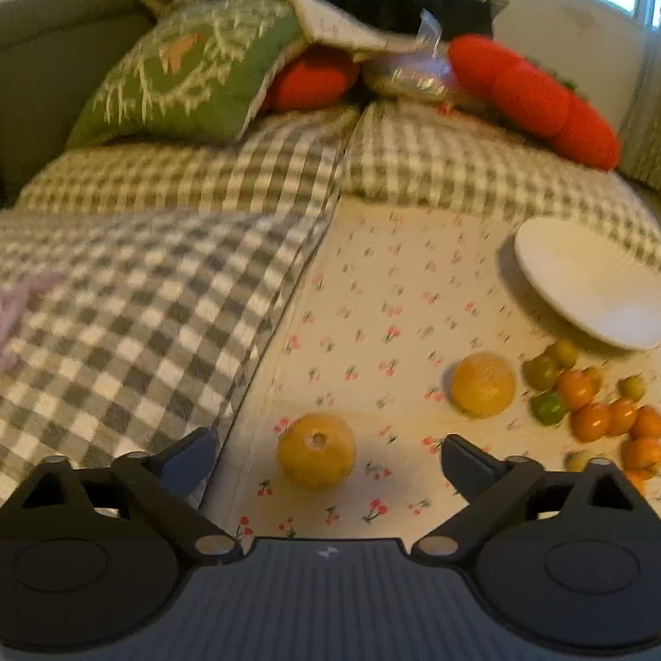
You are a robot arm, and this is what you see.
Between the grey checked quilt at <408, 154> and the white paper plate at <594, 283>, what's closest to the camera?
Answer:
white paper plate
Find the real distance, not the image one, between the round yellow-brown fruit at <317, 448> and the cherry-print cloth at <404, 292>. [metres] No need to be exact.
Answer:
0.20
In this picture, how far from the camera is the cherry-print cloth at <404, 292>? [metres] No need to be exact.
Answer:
0.36
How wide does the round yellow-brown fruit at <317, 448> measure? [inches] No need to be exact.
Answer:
2
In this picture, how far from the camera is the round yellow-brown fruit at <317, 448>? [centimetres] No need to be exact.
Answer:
23
